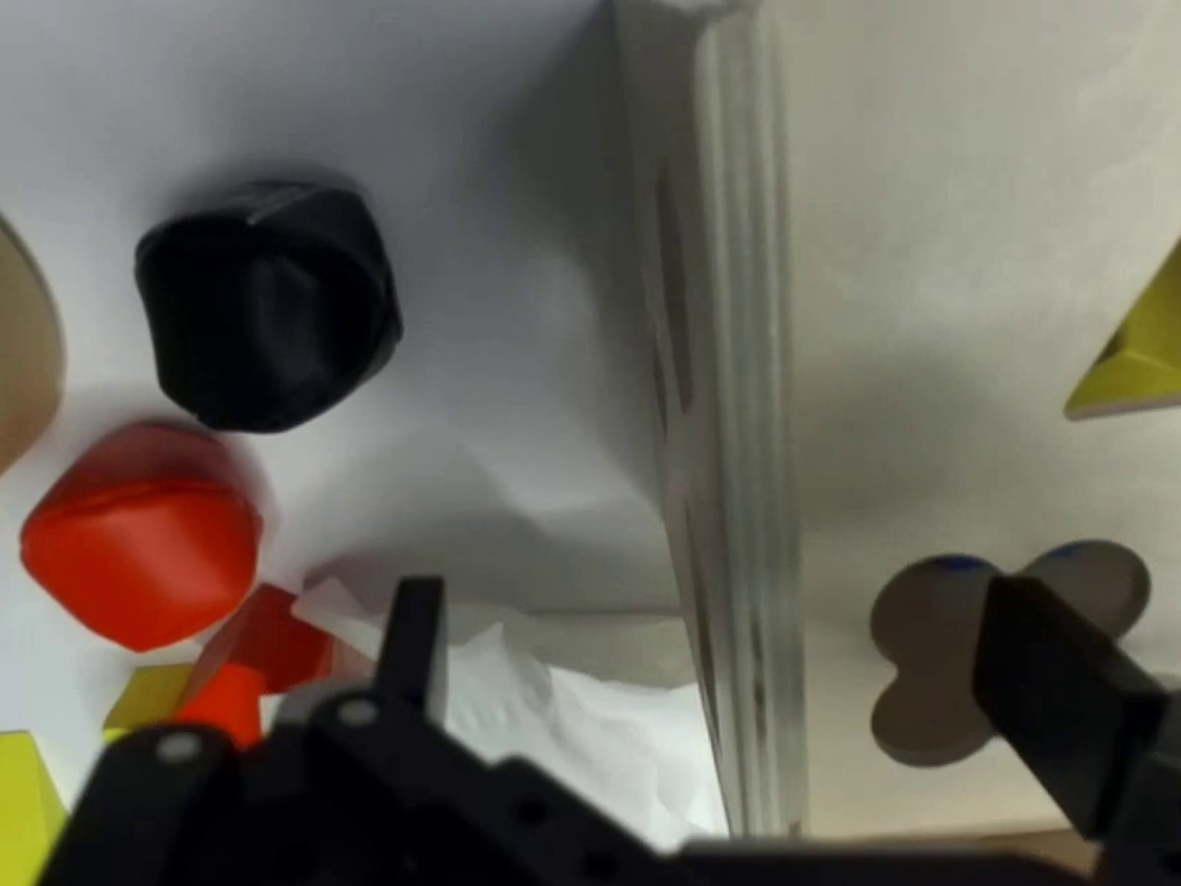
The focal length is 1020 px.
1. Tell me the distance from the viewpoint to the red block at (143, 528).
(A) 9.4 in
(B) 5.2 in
A
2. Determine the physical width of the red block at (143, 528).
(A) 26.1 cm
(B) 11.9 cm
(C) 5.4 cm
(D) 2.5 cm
C
